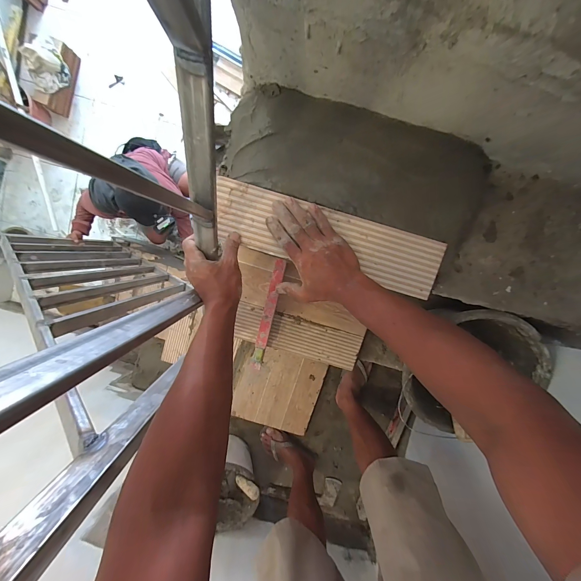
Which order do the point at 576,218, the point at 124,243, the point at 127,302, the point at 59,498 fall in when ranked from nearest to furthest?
the point at 59,498, the point at 576,218, the point at 127,302, the point at 124,243

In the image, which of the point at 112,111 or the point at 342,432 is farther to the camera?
the point at 112,111

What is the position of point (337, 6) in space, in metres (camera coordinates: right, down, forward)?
(0.046, -0.274, 0.257)

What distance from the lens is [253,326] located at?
28.50 inches

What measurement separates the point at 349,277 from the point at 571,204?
434mm

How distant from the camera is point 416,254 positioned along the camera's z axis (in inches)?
17.93

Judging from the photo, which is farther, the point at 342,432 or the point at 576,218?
the point at 342,432

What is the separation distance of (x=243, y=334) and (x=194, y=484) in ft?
1.600

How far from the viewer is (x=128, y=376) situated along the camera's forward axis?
162.9 cm

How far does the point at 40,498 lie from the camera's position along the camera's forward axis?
0.697ft

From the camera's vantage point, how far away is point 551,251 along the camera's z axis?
1.605 ft

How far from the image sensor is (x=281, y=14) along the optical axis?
0.286 metres

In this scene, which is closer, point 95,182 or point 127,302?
point 127,302

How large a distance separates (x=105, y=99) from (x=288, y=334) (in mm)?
2424

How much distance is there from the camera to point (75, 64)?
6.111 feet

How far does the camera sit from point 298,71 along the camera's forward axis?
37.6cm

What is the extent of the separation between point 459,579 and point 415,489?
140 millimetres

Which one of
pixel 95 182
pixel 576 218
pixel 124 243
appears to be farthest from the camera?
pixel 124 243

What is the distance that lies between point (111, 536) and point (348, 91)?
56.0 centimetres

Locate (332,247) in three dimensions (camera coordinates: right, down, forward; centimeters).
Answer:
(6.7, -6.8, 42.1)

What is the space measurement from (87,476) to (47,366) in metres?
0.140

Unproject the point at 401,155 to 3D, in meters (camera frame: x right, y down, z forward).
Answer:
(0.185, -0.225, 0.443)

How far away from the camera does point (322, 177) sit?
17.42 inches
